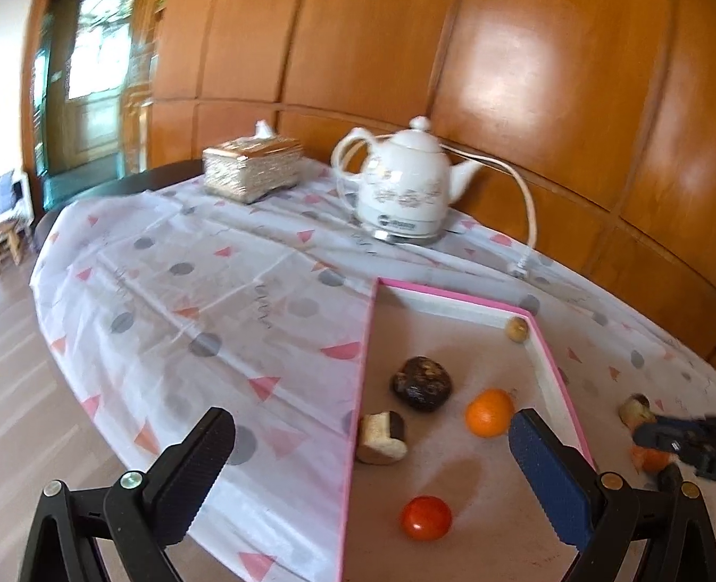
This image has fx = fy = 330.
depth to the point at (384,258) (inches) ... 17
viewer distance to the point at (120,310) (inches) ... 11
the point at (529,351) or the point at (291,556) in front ... point at (291,556)
measured depth of the point at (407,452) (inches) ... 8
the point at (316,77) depth from viewpoint (inches) ... 24
the point at (120,310) distance from the point at (384,258) (inches) ... 13
distance the point at (135,303) to the point at (316,77) (inches) ... 24
